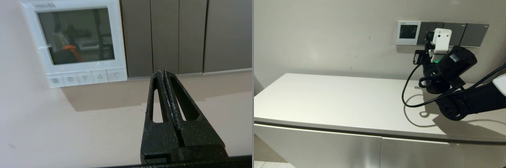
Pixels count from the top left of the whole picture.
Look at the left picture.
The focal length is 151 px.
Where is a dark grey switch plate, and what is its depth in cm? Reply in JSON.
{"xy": [164, 35], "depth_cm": 14.9}
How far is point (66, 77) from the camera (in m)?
0.154
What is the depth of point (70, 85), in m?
0.158
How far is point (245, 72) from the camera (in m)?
0.190
